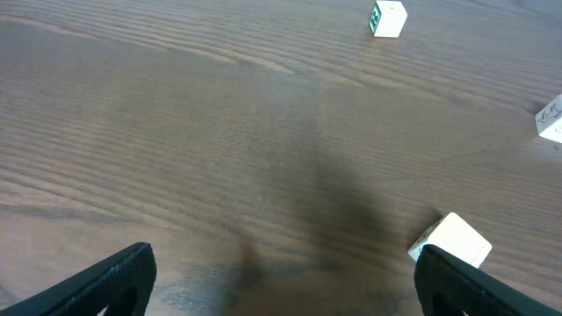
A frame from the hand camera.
the white block at (x=450, y=239) approach depth from the jaw tips: 2.5 in.
the white block at (x=450, y=239) lateral position vs fingertips: 4.1 in to the right.
